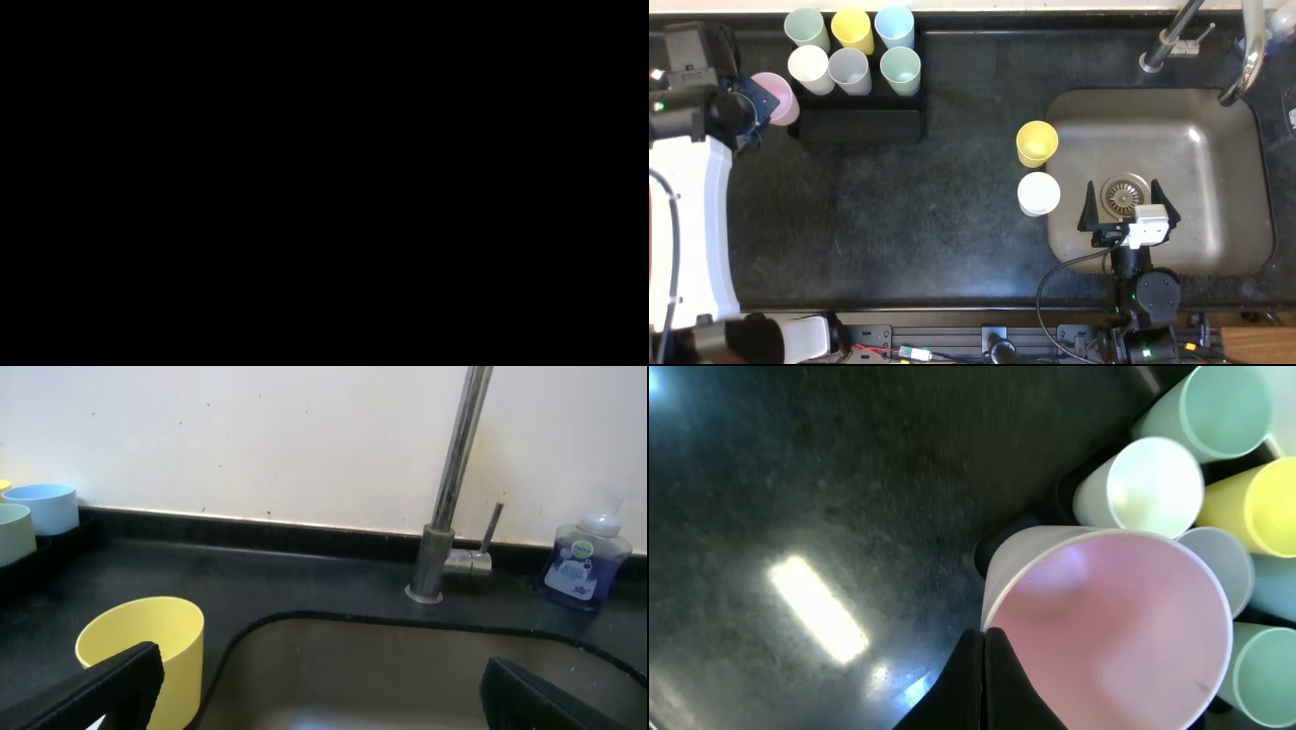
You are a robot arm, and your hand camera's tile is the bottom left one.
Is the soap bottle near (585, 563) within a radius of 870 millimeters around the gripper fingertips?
yes

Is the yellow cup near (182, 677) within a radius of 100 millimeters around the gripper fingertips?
no

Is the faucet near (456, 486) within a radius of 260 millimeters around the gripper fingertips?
no

